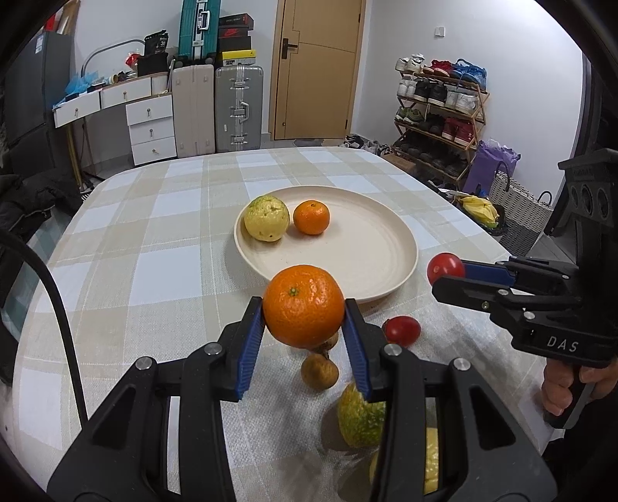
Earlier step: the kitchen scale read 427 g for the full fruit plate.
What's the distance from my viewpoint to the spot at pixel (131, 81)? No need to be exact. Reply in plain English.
About 101 centimeters from the camera.

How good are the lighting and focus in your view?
The scene is evenly lit and mostly sharp.

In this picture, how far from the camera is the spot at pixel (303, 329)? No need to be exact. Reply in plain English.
I'd estimate 10 centimeters.

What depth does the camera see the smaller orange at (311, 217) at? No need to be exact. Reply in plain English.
I'd estimate 29 centimeters.

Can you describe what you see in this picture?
My gripper is holding an orange fruit over a table with a checked cloth, where a plate and more fruit sit, while a second, hand-held gripper grips a small red item on the right and shoes and suitcases stand in the background.

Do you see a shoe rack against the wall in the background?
Yes, on the right.

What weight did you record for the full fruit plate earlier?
The scale read 427 g.

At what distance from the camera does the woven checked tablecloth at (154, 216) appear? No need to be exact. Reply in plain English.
The depth is 33 centimeters.

